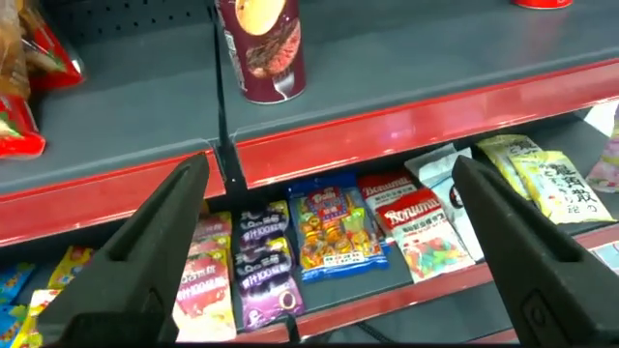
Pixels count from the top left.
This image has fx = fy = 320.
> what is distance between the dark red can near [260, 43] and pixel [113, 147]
Close to 0.154m.
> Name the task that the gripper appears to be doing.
Picking or stocking shelf snacks
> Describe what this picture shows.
Two dark gripper fingers reach toward grey store shelves with red edges, where colourful snack and candy bags lie on the lower shelf and a dark red can stands on the upper one.
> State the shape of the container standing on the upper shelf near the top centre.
It is cylindrical.
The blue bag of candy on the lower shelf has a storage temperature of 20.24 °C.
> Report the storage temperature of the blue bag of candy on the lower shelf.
The storage temperature of the blue bag of candy is 20.24 °C.
